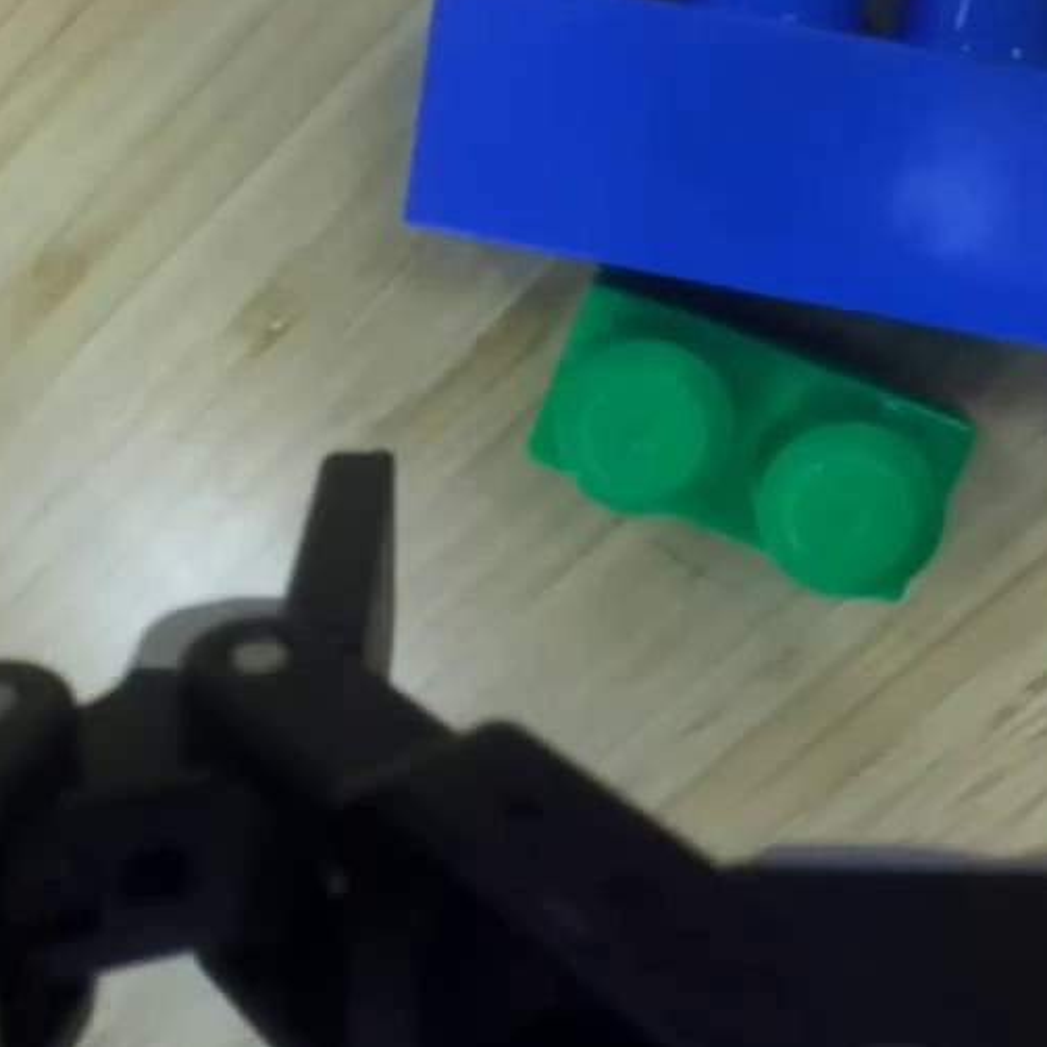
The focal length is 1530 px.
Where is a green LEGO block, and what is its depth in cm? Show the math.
Location: (704, 427)
Edges: (556, 374), (941, 526)
Span in the image = √((941 − 556)² + (526 − 374)²) = 414 px
Physical span ≈ 5.8 cm
Depth = focal length × physical span ÷ span in the image = 1530 × 5.8 ÷ 414 = 21.4 cm
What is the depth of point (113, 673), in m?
0.268
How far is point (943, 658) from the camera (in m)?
0.252
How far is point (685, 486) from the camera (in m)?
0.212
